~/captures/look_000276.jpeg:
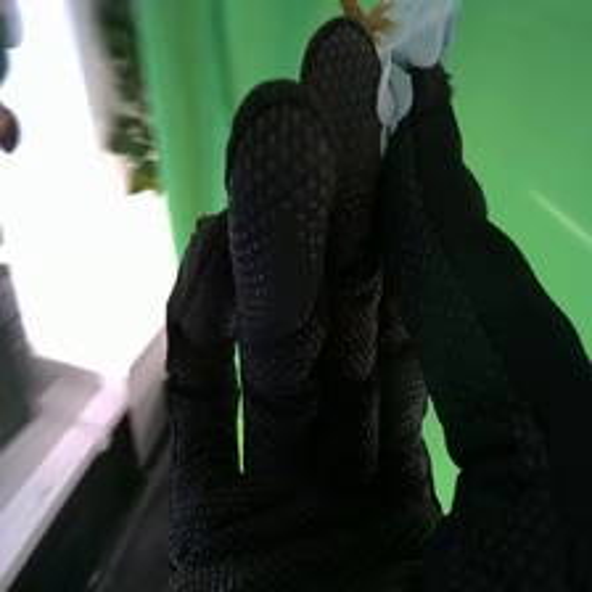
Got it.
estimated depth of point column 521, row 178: 0.346 m.
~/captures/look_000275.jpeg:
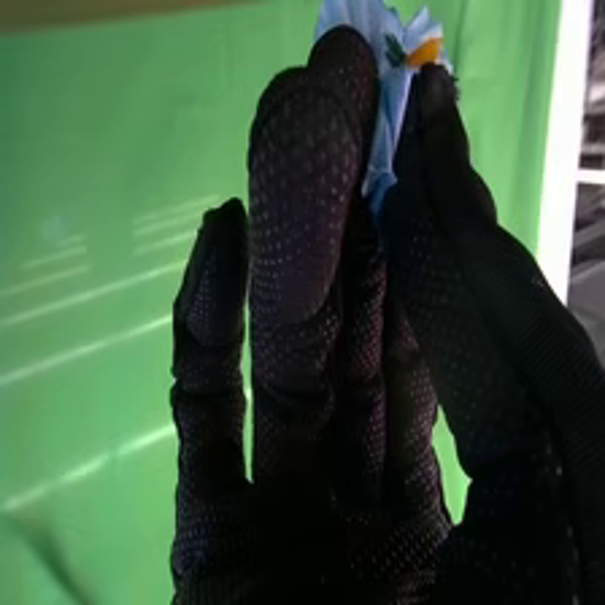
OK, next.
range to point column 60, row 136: 0.315 m.
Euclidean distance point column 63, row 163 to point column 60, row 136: 0.015 m.
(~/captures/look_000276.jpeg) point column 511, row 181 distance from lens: 0.351 m.
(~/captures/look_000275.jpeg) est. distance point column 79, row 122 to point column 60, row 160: 0.030 m.
